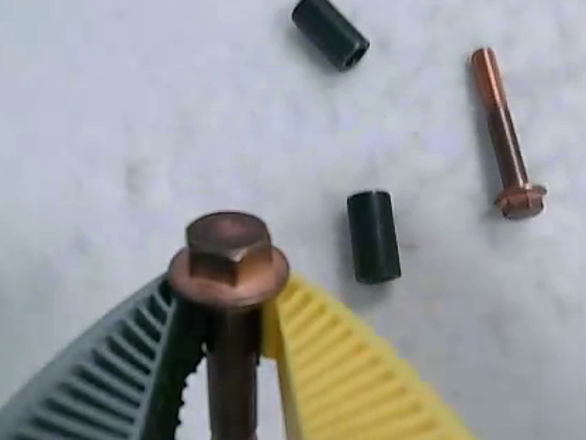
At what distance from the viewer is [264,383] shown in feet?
0.823

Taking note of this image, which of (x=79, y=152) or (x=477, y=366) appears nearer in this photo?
(x=477, y=366)

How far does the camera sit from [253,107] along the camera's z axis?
10.93 inches

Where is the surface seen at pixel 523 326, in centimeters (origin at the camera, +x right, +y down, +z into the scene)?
(8.8, 4.1, 25.1)

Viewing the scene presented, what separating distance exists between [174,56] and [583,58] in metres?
0.178

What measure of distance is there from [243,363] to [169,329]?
1.7cm

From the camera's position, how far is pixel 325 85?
0.277 m

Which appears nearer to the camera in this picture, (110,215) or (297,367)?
(297,367)

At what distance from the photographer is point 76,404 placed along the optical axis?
0.300ft

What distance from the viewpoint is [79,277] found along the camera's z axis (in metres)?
0.266

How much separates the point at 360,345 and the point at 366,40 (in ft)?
0.634

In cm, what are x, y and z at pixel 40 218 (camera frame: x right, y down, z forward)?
(-11.0, -0.1, 27.3)

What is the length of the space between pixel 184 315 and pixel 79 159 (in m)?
0.193

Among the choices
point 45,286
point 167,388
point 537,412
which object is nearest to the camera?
point 167,388

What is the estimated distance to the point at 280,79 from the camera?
27.9cm

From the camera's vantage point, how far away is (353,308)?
10.10 inches

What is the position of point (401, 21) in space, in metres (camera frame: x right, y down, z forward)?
(0.048, -0.088, 0.280)

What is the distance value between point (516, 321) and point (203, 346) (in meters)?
0.173

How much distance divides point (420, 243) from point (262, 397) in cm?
8.7

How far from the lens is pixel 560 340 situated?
0.815 feet

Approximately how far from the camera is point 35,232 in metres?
0.271

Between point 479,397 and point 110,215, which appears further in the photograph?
point 110,215

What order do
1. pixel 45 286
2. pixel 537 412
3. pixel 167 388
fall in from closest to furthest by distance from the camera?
pixel 167 388
pixel 537 412
pixel 45 286
